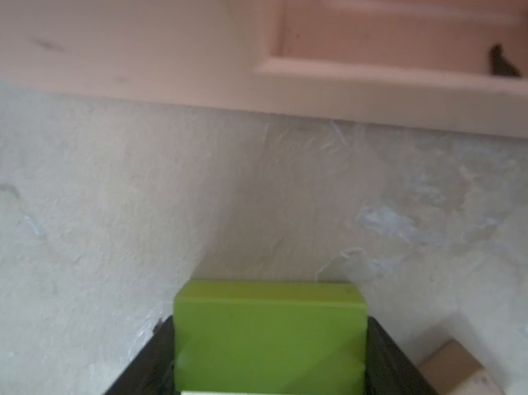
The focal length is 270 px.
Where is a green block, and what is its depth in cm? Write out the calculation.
Position in the image: (263, 338)
Edge pixels: (175, 334), (365, 340)
Size in the image = sqrt((365 - 175)^2 + (340 - 334)^2) = 190 px
True size: about 5.9 cm
Distance = focal length * true size / size in the image = 270 * 5.9 / 190 = 8.4 cm
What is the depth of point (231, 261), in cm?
9.7
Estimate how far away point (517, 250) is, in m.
0.096
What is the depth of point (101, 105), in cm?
9.6
